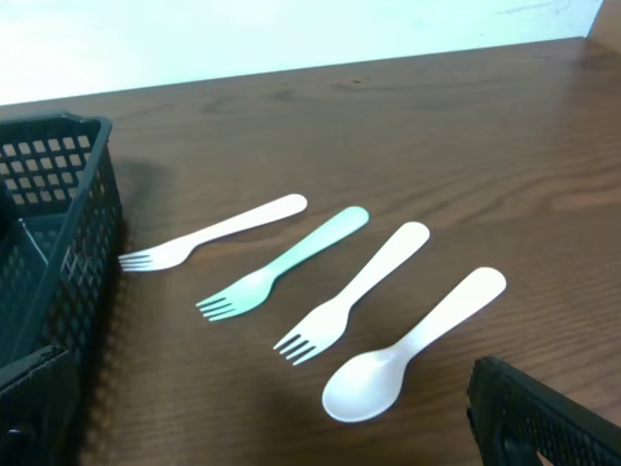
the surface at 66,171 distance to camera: 32.9 cm
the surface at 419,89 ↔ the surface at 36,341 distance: 49.3 cm
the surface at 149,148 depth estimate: 44.1 cm
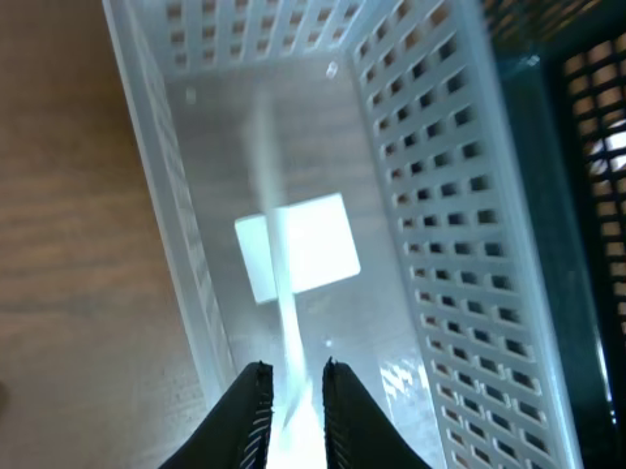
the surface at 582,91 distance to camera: 24.6 cm
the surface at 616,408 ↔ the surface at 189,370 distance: 26.2 cm
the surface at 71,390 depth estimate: 20.0 cm
